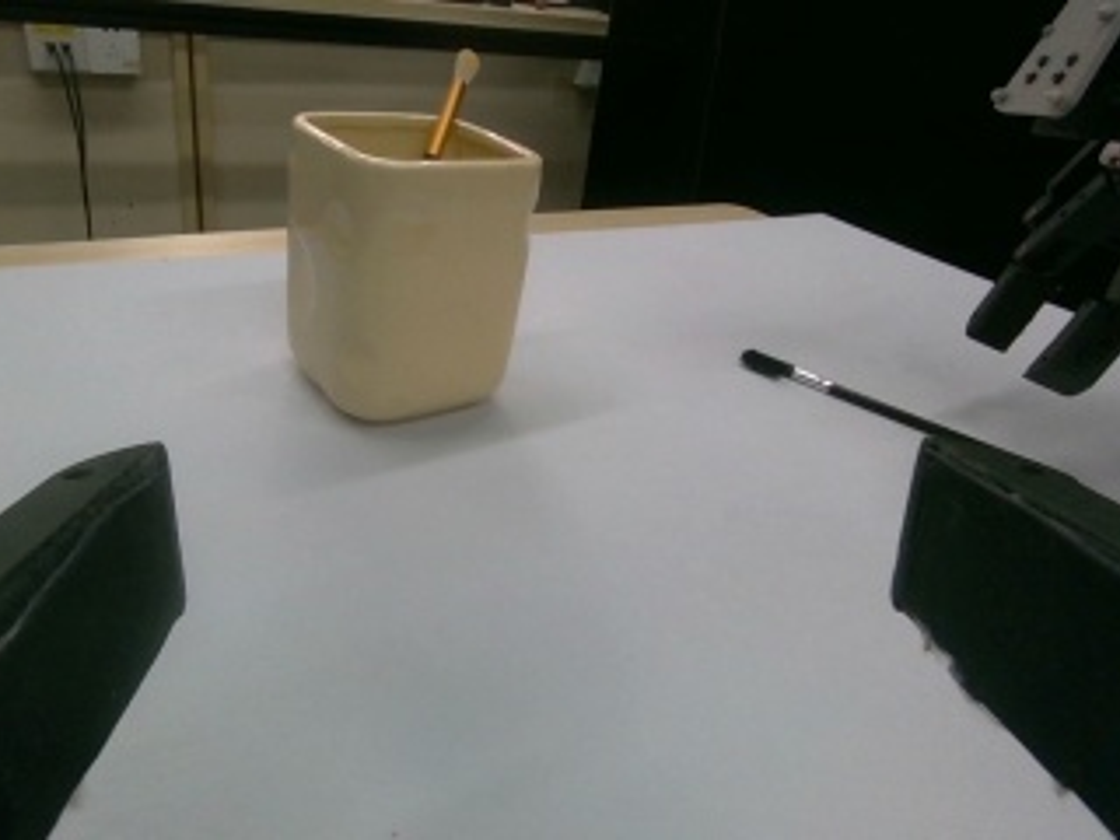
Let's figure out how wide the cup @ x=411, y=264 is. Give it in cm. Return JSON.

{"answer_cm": 9.7}

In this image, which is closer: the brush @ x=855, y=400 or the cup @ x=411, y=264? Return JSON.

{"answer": "cup"}

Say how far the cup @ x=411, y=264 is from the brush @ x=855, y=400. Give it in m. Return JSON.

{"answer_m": 0.255}

